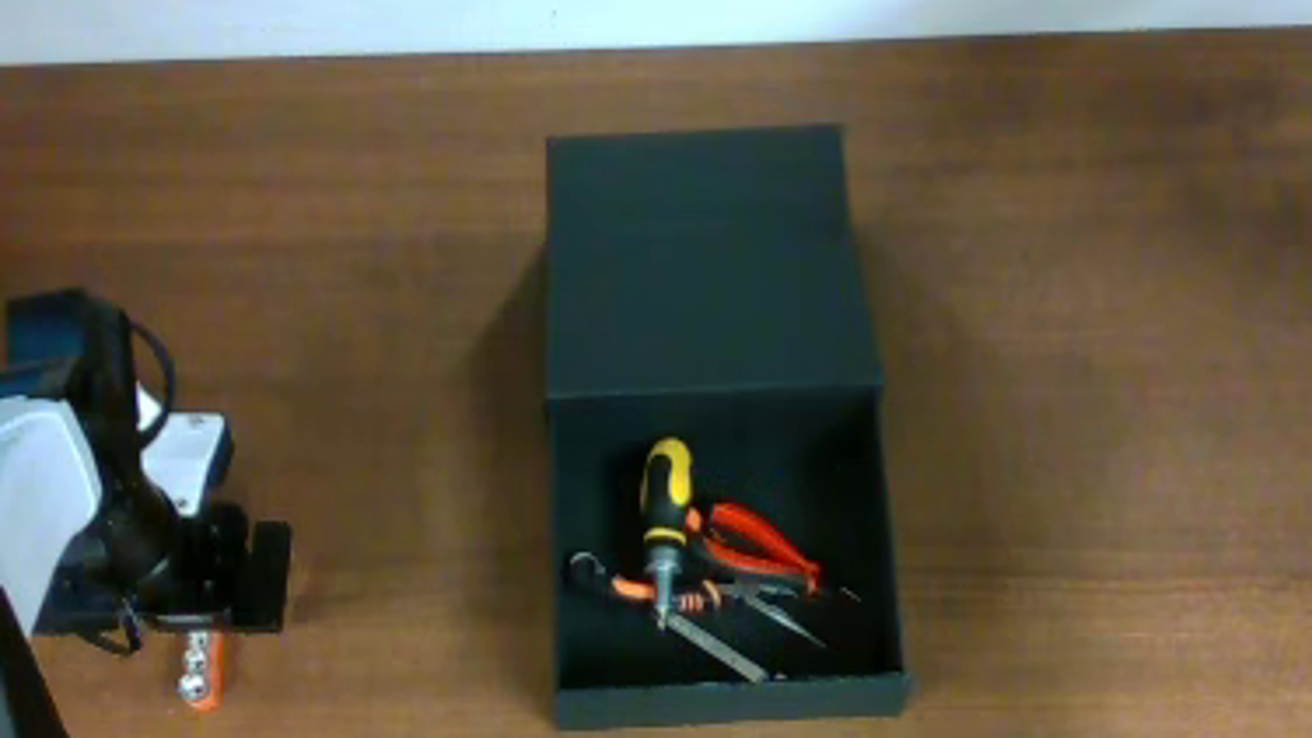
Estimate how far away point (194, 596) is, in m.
0.84
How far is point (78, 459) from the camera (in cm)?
66.3
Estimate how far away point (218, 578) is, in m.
0.85
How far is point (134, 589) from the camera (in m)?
0.82
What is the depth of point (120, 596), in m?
0.82
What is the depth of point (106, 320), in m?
0.80
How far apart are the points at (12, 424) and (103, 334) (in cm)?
16.1
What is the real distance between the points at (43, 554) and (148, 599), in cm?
22.0
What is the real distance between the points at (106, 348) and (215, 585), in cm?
13.7
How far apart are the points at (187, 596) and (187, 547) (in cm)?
2.7
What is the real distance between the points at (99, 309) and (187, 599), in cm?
15.7
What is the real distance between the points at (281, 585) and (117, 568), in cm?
10.1
